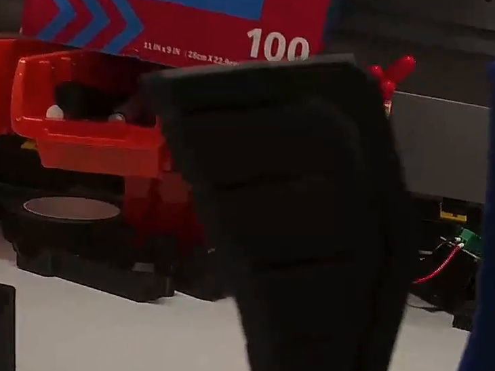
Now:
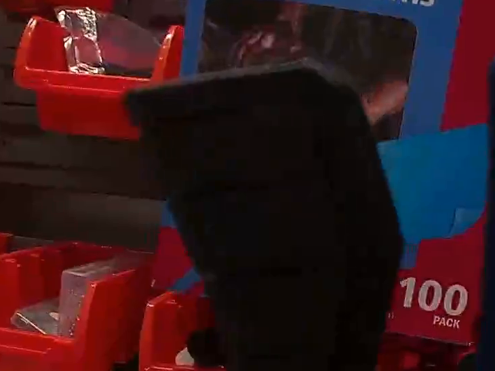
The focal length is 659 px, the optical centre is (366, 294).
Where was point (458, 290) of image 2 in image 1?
[300, 43]
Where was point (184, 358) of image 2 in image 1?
[54, 112]
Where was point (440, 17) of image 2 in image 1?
out of view
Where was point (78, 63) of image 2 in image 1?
out of view
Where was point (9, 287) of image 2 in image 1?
out of view
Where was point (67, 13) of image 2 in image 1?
out of view
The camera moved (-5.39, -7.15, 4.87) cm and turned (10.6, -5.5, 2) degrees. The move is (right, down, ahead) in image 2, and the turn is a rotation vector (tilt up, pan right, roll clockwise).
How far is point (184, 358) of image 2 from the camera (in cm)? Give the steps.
Same point in image 1: (54, 112)
Lens distortion: too large to triangulate
Depth by eye: about 40.2 cm
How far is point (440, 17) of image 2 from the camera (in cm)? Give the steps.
Same point in image 1: out of view, so can't triangulate
Depth by eye: about 32.7 cm
